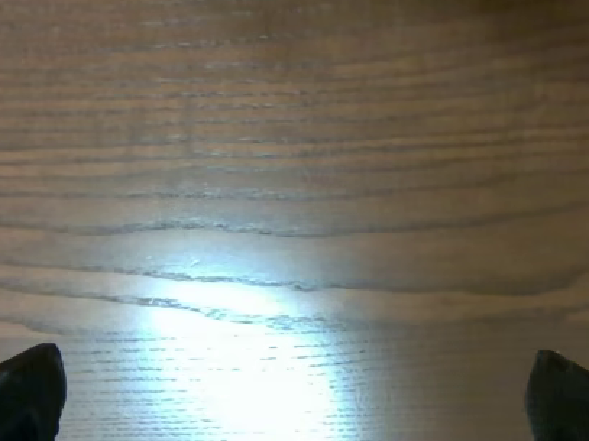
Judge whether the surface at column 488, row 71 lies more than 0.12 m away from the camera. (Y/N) Y.
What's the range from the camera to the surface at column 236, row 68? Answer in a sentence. The surface at column 236, row 68 is at a depth of 0.191 m.
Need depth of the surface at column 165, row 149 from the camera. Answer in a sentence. Measured from the camera, the surface at column 165, row 149 is 0.201 m away.
